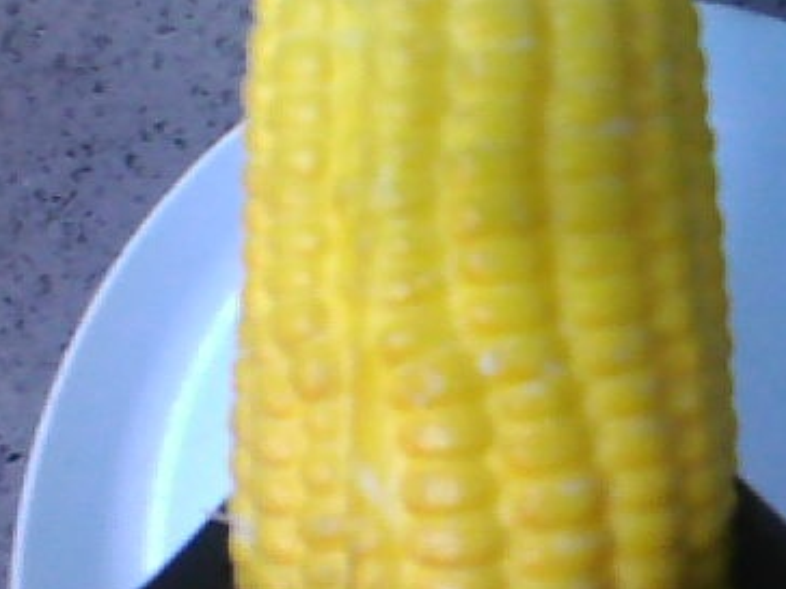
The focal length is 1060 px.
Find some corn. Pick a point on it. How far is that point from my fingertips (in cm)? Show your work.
Where the fingertips would meet: at (495, 555), depth ≈ 11.7 cm
Corn: at (482, 503), depth ≈ 7.9 cm
Forward = object depth − fingertip depth = 7.9 − 11.7 = -3.8 cm
Right of the fingertips ≈ -0.2 cm
Down from the fingertips ≈ -1.4 cm
Distance = √(forward² + right² + down²) = √((-3.8)² + (-0.2)² + (-1.4)²) = 4.1 cm
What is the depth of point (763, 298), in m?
0.175
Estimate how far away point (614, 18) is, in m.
0.087
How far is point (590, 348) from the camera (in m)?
0.082
